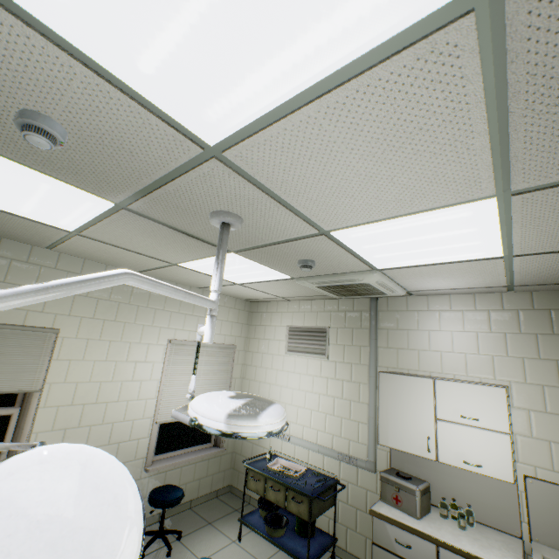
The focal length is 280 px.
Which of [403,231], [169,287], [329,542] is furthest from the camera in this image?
[329,542]

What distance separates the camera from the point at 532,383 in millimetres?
2799

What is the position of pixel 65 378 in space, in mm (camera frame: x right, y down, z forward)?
(-2445, 1131, 3188)

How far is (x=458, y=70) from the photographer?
81 cm

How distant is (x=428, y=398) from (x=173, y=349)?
11.2 feet

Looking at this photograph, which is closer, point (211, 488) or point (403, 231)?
point (403, 231)

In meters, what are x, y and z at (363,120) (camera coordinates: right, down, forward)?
(0.31, -0.58, 1.02)

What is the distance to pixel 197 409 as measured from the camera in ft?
5.23

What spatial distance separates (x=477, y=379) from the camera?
3078 millimetres

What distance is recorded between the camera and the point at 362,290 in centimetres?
334

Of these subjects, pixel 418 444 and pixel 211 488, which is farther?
pixel 211 488

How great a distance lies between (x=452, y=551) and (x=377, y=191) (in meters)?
3.11

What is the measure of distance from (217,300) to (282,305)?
3345 millimetres

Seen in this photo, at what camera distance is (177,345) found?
4.24m

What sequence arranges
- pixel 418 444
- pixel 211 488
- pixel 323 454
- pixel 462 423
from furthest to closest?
1. pixel 211 488
2. pixel 323 454
3. pixel 418 444
4. pixel 462 423

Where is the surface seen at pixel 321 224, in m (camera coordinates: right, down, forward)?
(0.28, -0.37, 1.87)

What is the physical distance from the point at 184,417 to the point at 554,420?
11.0 ft

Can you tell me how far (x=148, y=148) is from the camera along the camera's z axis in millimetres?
1282

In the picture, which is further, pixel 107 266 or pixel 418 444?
pixel 107 266

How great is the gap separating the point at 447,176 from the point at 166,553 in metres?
4.70

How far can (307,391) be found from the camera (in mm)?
4336

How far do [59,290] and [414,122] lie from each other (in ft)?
4.37

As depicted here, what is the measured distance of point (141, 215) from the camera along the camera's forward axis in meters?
2.03
